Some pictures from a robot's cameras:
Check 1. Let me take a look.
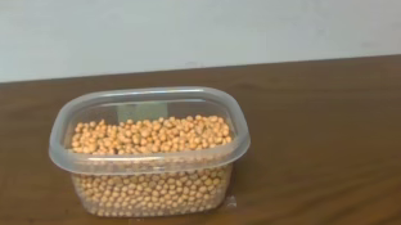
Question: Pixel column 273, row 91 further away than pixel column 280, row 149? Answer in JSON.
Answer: {"result": true}

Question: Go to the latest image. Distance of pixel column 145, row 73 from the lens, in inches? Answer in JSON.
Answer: {"result_in": 24.0}

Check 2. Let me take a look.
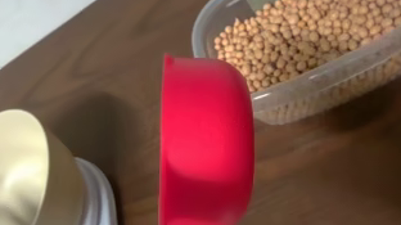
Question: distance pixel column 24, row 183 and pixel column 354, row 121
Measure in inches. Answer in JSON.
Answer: {"result_in": 12.2}

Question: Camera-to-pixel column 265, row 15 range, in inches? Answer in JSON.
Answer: {"result_in": 13.5}

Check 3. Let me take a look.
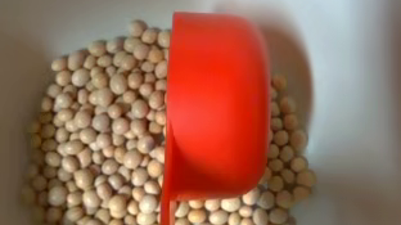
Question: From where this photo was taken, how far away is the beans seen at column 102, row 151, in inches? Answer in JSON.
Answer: {"result_in": 6.7}

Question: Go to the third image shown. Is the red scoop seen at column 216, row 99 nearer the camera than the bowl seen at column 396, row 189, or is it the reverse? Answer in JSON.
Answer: {"result": "red scoop"}

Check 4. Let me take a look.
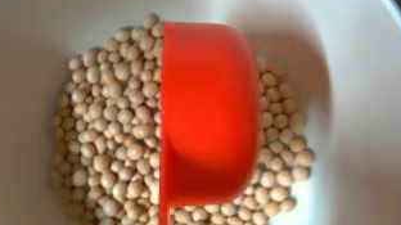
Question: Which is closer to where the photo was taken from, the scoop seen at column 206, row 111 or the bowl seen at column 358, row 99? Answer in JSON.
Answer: {"result": "scoop"}

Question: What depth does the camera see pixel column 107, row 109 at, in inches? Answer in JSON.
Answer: {"result_in": 7.6}

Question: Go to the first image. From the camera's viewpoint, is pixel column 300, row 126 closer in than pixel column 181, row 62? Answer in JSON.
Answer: {"result": true}

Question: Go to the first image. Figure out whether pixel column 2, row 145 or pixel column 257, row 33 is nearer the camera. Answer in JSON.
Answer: {"result": "pixel column 2, row 145"}

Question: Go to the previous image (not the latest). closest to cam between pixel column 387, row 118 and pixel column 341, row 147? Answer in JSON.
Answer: {"result": "pixel column 387, row 118"}

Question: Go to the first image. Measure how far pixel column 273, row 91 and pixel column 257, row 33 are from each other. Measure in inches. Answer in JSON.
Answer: {"result_in": 4.4}

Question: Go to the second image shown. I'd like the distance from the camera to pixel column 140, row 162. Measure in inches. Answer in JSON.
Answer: {"result_in": 15.8}

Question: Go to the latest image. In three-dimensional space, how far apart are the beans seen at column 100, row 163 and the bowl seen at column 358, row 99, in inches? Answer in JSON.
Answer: {"result_in": 4.4}

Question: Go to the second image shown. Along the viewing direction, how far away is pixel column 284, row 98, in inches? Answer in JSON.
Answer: {"result_in": 10.9}

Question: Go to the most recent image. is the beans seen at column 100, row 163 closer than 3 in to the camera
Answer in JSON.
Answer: {"result": false}

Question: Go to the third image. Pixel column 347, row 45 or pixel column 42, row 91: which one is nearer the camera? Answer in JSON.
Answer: {"result": "pixel column 347, row 45"}

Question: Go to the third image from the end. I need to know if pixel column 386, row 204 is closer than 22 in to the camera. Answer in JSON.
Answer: {"result": true}

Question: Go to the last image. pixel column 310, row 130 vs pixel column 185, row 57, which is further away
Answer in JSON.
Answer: {"result": "pixel column 310, row 130"}

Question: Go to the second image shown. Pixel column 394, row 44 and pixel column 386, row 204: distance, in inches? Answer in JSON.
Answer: {"result_in": 4.1}

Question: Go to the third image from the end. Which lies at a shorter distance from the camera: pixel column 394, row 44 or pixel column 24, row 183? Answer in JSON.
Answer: {"result": "pixel column 394, row 44"}

